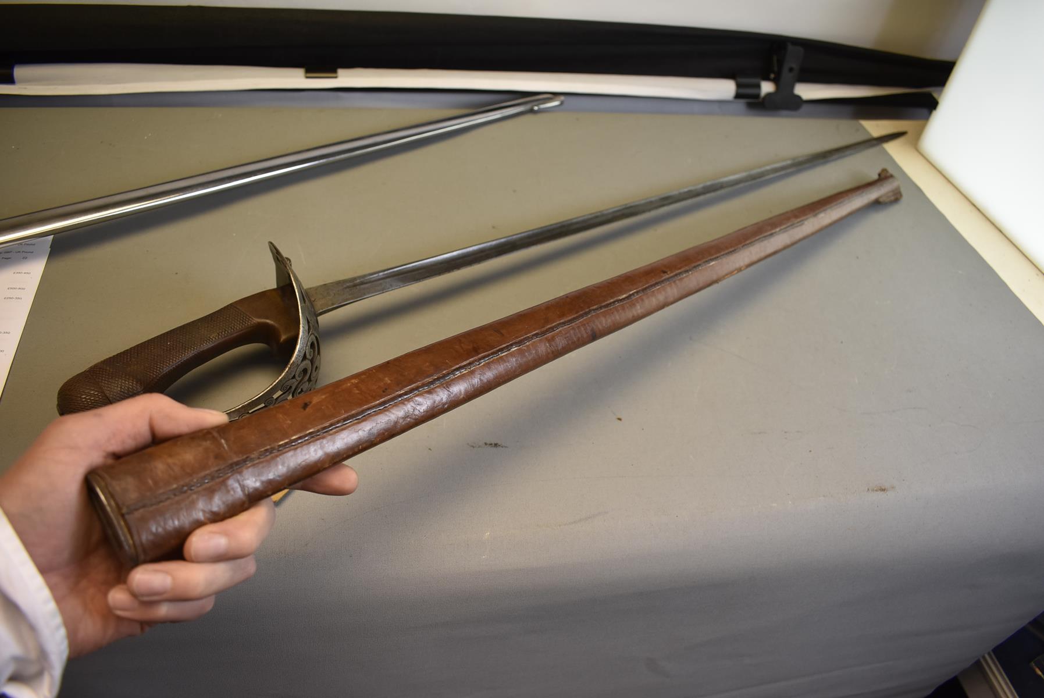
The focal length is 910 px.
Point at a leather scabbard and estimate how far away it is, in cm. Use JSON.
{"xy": [413, 389], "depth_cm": 64.8}
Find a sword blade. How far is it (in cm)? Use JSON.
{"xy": [556, 232], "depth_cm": 96.9}
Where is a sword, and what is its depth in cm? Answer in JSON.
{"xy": [302, 307], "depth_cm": 73.6}
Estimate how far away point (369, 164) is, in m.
1.087
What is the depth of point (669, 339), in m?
0.926
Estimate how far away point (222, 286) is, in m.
0.900
